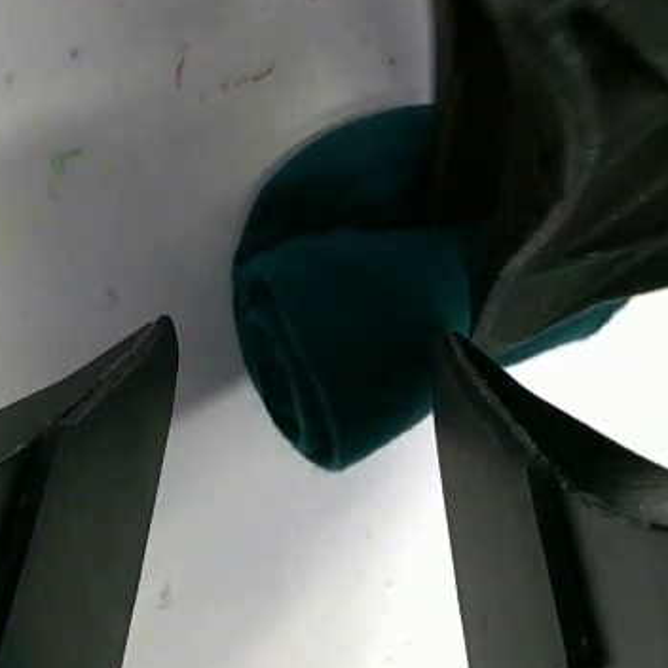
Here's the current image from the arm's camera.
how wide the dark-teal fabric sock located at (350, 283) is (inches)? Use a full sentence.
From the image, the width of the dark-teal fabric sock located at (350, 283) is estimated at 2.1 in.
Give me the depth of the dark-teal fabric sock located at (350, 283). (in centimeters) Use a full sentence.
The dark-teal fabric sock located at (350, 283) is at a depth of 15.2 cm.
